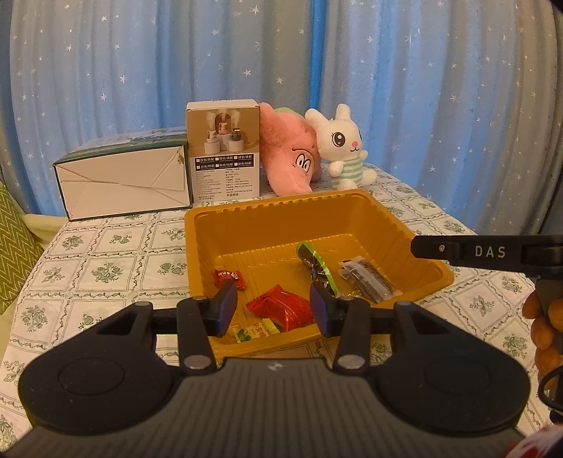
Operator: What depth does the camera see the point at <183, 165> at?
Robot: approx. 43.0 cm
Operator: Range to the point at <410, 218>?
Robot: approx. 46.2 cm
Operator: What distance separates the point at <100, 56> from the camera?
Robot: approx. 55.4 cm
